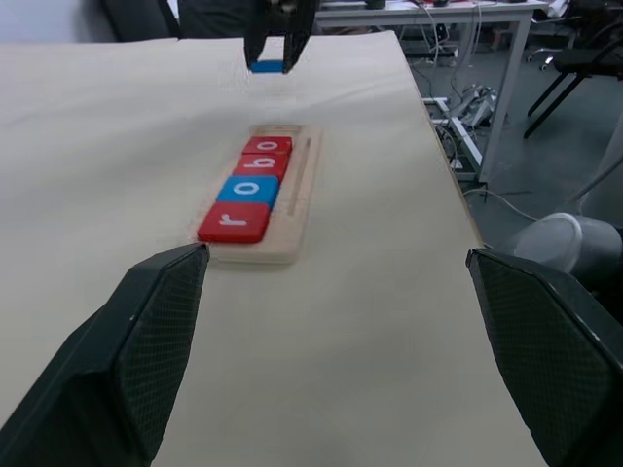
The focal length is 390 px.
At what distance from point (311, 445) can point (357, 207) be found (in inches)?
5.37

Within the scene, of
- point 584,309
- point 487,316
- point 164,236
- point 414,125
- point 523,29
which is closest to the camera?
point 584,309

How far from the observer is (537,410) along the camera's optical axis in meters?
0.072

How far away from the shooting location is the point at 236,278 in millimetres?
175

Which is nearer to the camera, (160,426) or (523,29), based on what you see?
(160,426)

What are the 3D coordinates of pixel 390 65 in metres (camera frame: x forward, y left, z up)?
(0.487, -0.104, 0.219)

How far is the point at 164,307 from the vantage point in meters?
0.073

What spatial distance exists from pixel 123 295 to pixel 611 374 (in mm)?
80

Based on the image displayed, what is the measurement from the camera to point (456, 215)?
209 millimetres

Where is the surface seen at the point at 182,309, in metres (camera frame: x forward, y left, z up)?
(0.083, 0.027, -0.016)

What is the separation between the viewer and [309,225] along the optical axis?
20.5cm

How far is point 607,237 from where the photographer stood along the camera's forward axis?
14.35 inches

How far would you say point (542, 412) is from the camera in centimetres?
7.0

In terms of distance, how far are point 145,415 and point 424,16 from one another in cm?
136.2

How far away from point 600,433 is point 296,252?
13.4 cm

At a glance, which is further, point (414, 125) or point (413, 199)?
point (414, 125)

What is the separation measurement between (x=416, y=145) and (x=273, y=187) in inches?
4.94

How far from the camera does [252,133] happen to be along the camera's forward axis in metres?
0.307

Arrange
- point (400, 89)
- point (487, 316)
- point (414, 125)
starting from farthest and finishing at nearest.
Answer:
point (400, 89)
point (414, 125)
point (487, 316)

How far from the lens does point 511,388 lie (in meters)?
0.081

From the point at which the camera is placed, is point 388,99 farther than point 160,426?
Yes

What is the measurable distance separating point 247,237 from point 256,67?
0.221 m

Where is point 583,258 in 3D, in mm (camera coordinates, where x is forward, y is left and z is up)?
(359, -260, -21)
